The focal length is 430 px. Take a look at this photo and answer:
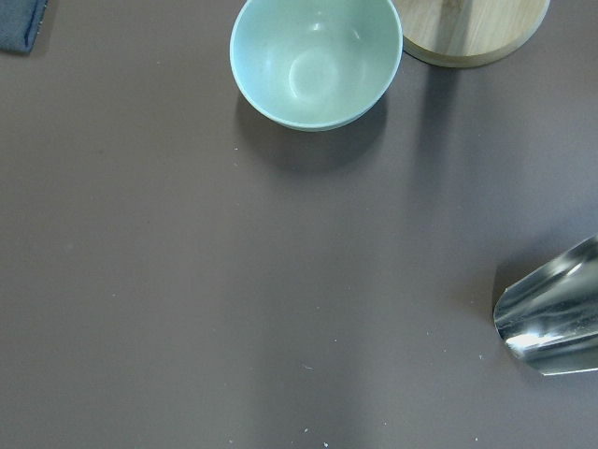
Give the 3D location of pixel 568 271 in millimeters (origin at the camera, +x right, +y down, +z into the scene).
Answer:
(196, 36, 316)

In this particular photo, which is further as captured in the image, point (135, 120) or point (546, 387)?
point (135, 120)

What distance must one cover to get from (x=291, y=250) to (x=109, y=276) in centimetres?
16.9

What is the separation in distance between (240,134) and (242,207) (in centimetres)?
6.7

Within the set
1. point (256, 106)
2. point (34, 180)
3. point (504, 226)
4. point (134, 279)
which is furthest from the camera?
point (34, 180)

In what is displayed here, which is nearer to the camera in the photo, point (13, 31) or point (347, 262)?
point (347, 262)

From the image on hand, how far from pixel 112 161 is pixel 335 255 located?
0.227 m

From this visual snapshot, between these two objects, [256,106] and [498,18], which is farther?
[498,18]

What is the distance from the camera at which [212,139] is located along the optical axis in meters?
0.396

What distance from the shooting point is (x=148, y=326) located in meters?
0.382

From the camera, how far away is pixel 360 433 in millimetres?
349

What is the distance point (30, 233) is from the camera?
41.0 centimetres

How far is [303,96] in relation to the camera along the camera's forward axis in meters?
0.379

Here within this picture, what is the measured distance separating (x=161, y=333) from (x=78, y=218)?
5.32 inches

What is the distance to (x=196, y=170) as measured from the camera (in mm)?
394

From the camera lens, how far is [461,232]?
0.356m

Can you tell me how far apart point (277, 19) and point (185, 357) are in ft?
0.983

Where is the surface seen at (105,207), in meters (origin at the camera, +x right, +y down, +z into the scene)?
(-0.182, -0.015, 0.402)

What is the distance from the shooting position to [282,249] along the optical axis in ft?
1.230

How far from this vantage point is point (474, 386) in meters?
0.341

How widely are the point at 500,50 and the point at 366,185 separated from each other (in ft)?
0.519

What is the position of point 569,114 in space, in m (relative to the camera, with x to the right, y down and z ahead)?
(0.222, -0.090, 0.356)

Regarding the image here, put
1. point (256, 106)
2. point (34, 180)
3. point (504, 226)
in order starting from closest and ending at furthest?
point (256, 106) < point (504, 226) < point (34, 180)
